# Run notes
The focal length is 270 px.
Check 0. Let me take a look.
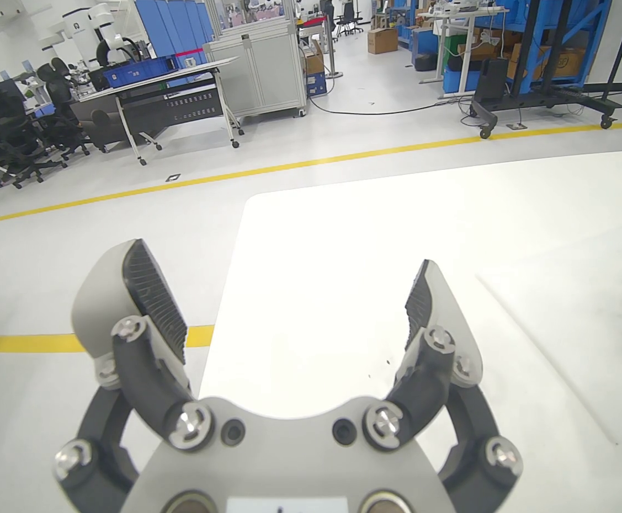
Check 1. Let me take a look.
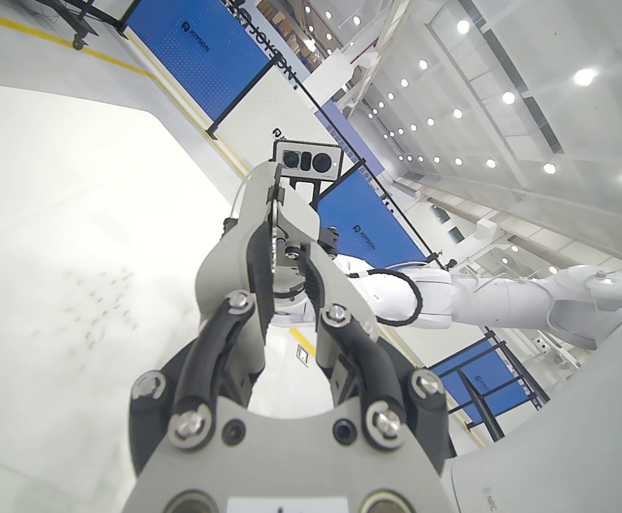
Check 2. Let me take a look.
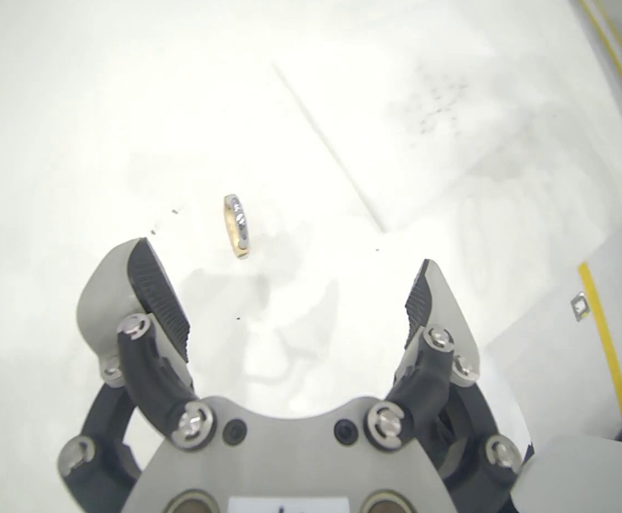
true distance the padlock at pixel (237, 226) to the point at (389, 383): 8.3 in
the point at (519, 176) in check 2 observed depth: 13.3 in
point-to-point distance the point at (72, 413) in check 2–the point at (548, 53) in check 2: 29.1 in
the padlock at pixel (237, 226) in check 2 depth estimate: 7.8 in
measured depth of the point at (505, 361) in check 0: 10.6 in
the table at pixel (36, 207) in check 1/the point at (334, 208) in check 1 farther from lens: The point at (334, 208) in check 1
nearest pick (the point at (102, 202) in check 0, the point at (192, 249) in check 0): The point at (192, 249) in check 0
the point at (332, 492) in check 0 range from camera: 2.1 in
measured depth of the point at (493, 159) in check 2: 12.7 in
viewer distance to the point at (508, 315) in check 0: 11.8 in
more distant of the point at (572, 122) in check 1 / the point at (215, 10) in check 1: The point at (572, 122) in check 1
